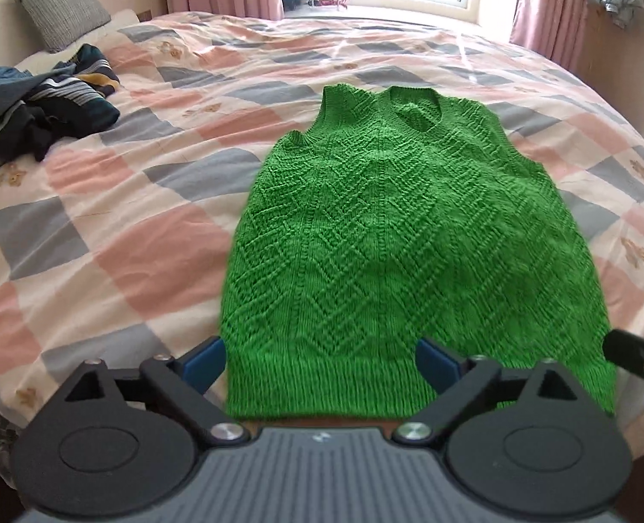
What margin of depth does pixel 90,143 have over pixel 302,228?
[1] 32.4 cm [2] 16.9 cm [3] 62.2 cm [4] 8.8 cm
[4] 8.8 cm

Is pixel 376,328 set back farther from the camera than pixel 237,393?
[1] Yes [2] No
[1] Yes

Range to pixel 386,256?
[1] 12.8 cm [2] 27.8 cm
[2] 27.8 cm

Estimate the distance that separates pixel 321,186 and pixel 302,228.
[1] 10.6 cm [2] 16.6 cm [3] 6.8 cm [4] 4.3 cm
[3] 6.8 cm

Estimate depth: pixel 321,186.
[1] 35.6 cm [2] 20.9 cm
[1] 35.6 cm

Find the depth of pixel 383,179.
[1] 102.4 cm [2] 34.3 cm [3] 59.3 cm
[2] 34.3 cm

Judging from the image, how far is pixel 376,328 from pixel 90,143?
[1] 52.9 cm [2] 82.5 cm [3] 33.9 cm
[1] 52.9 cm

